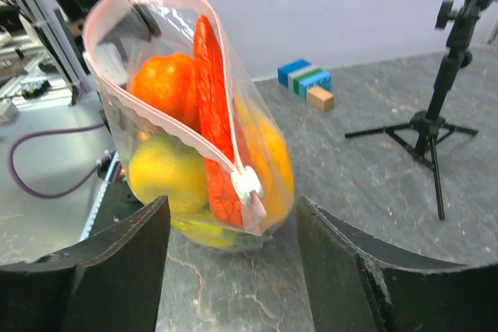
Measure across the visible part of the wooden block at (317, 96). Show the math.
Real size ≈ 5.7 cm
Edges: (306, 91), (333, 104)
Size in pixels = √((333 − 306)² + (104 − 91)²) = 30 px
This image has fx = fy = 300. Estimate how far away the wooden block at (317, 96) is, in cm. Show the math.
Distance from the camera = focal length × real size / size in pixels = 300 × 5.7 / 30 = 57.0 cm
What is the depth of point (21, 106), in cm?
76.2
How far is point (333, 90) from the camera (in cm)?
59.5
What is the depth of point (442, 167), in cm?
41.7
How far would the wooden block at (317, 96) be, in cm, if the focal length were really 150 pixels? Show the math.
Distance from the camera = focal length × real size / size in pixels = 150 × 5.7 / 30 = 28.5 cm
